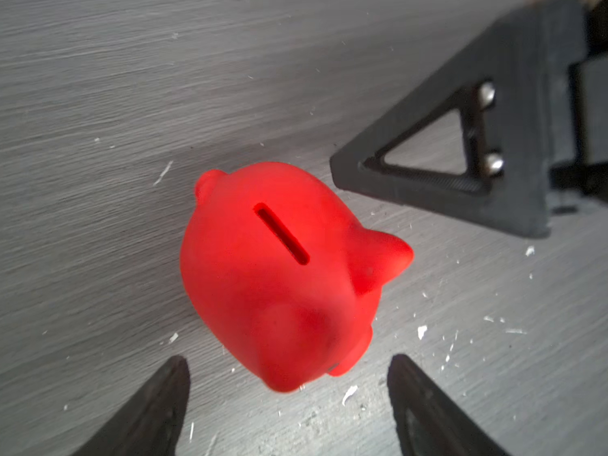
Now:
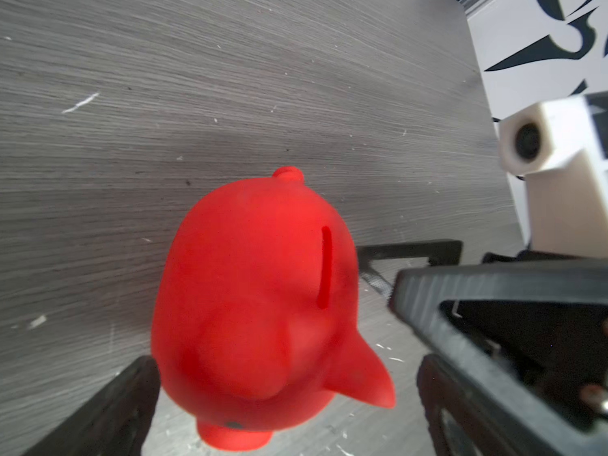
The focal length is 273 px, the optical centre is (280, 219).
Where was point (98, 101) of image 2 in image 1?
[174, 166]
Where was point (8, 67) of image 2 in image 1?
[117, 167]
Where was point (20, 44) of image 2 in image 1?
[120, 147]
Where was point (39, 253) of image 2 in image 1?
[163, 290]
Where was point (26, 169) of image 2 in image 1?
[142, 233]
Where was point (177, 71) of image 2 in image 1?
[223, 115]
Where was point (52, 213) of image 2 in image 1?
[165, 260]
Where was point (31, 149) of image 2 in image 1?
[142, 219]
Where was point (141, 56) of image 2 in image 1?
[194, 116]
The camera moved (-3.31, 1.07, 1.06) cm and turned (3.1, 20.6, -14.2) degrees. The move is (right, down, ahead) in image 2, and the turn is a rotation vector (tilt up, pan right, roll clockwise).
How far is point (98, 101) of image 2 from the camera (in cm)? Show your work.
In image 1: (174, 166)
Lens distortion: small, but non-square pixels can throw off triangulation
Estimated depth ≈ 17.0 cm
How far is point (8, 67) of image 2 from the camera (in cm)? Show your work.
In image 1: (117, 167)
Lens distortion: small, but non-square pixels can throw off triangulation
Estimated depth ≈ 14.9 cm
